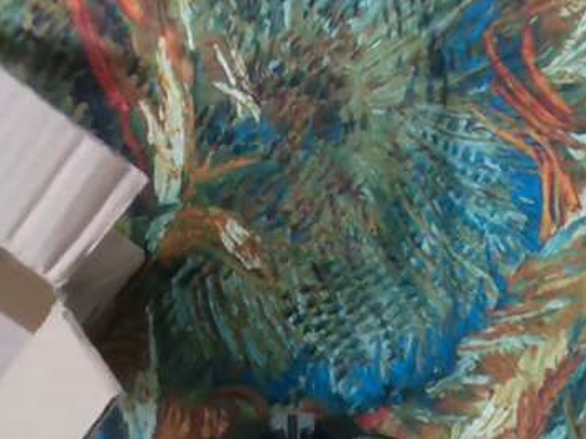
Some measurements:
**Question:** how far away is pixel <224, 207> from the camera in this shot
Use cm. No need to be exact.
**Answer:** Somewhere near 41 cm.

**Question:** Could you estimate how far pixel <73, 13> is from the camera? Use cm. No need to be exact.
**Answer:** The depth is 41 cm.

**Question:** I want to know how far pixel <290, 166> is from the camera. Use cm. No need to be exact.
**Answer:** I'd say 41 cm.

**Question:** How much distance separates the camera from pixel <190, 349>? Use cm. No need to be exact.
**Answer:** Looks like 42 cm.

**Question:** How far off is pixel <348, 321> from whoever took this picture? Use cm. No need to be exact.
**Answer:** 41 cm or so.

